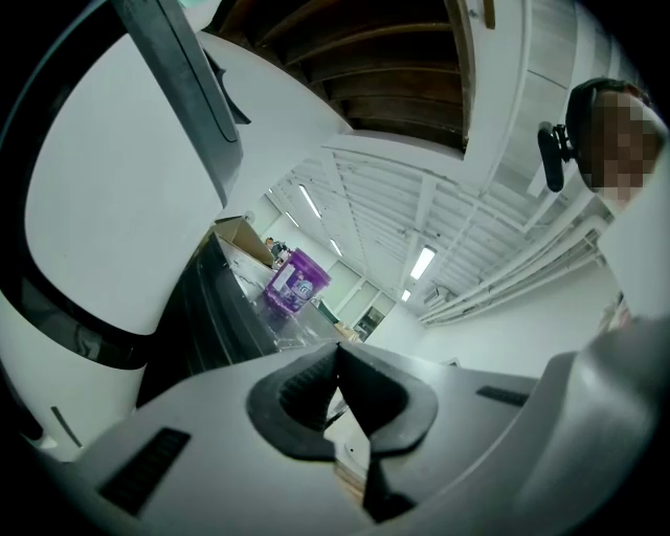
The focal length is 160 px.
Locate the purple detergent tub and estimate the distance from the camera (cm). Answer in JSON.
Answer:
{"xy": [295, 280], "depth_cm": 45.0}

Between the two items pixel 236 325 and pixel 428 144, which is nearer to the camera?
pixel 236 325

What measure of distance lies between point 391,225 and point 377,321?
313.9 cm

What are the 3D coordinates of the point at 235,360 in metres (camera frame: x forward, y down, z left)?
(0.249, 0.184, 0.195)

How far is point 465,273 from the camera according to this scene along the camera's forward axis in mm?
2208

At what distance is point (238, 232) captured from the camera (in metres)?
1.00

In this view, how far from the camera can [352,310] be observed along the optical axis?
4990mm

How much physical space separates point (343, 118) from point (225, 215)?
5.219 feet

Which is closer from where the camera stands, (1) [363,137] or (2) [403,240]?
(1) [363,137]

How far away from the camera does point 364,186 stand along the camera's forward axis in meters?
2.48

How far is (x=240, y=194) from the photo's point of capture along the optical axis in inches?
51.35

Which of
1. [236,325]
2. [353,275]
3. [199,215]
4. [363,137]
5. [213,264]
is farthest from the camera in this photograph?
[353,275]

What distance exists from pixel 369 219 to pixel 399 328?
11.158 ft

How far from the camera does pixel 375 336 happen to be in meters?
4.59

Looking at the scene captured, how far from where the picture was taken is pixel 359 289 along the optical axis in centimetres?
516.0

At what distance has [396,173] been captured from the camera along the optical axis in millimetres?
1812

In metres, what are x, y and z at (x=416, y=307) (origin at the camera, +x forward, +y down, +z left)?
(4.482, 1.275, -2.460)

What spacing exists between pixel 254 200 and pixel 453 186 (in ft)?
6.29
